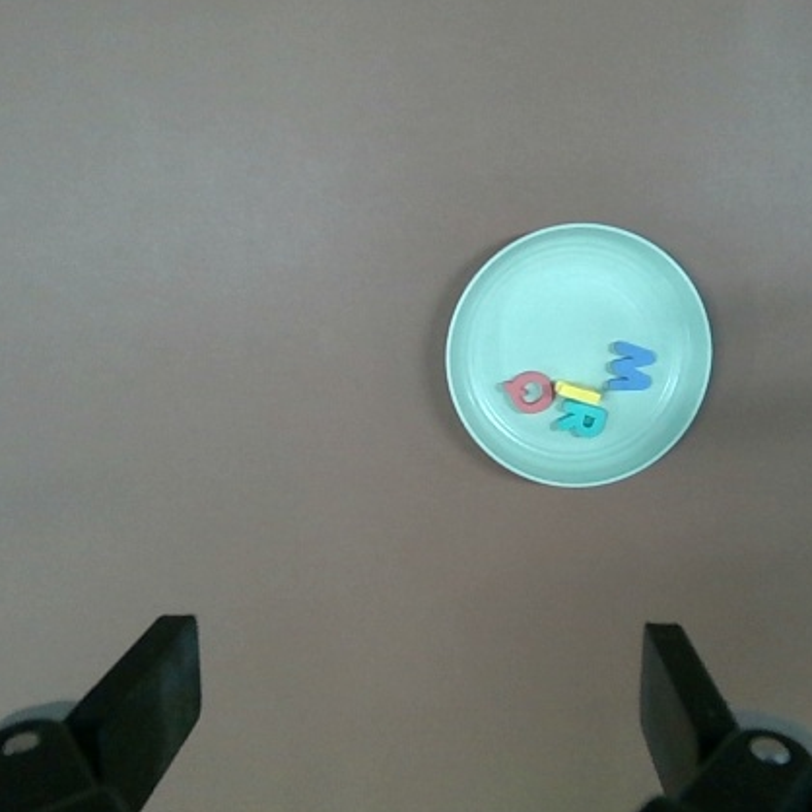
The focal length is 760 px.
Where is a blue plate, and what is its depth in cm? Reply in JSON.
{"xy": [570, 290], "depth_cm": 57.5}
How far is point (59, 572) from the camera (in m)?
0.608
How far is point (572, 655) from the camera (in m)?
0.631
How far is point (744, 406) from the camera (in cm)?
59.9
